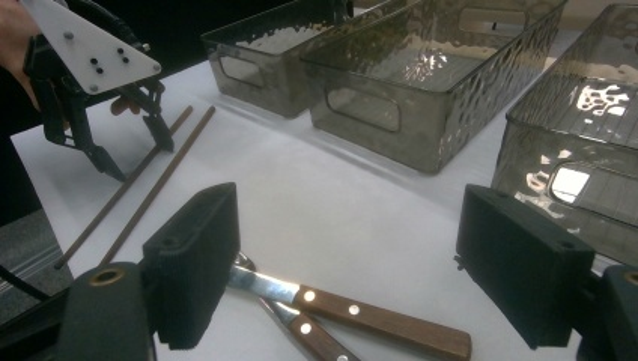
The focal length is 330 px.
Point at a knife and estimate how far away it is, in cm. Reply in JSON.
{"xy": [441, 342], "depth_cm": 16.8}
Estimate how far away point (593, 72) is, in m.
0.36
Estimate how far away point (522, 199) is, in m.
0.21
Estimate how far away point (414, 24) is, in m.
0.43
